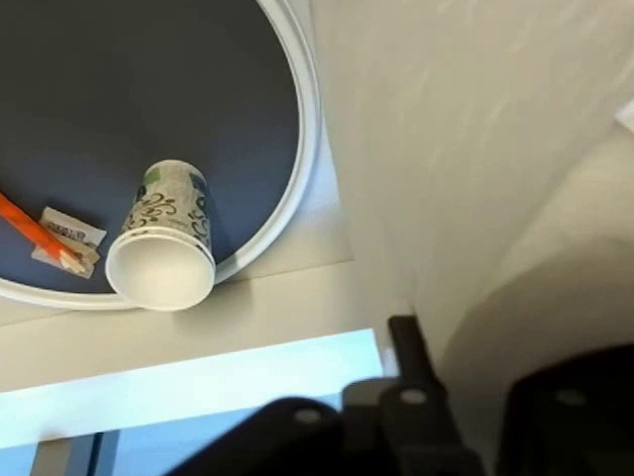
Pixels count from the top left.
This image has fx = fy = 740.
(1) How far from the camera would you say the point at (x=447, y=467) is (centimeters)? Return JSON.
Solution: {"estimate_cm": 9.8}
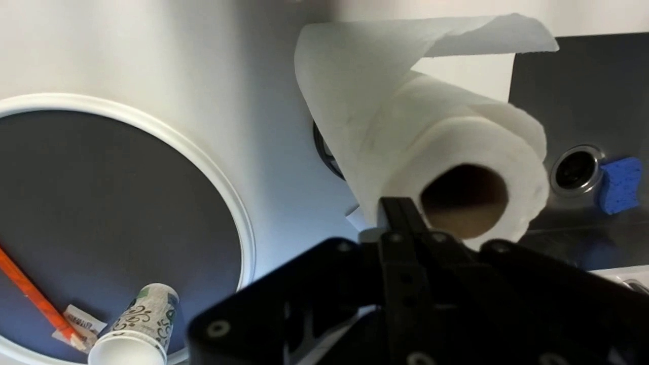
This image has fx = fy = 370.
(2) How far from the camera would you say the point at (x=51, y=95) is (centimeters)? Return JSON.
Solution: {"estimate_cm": 45.4}
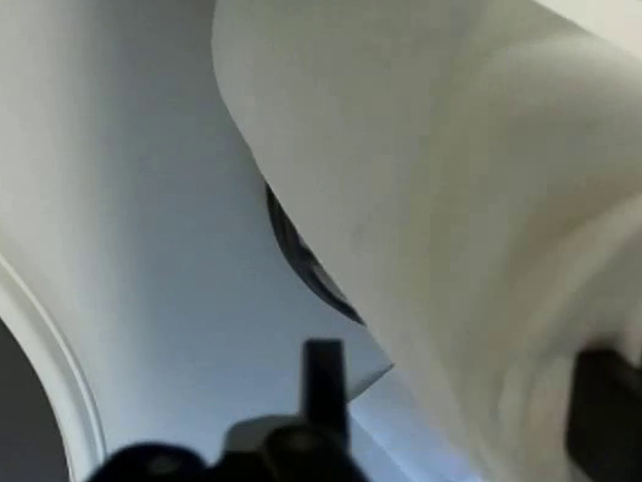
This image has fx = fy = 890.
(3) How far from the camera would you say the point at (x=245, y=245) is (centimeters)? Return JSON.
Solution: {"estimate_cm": 48.4}
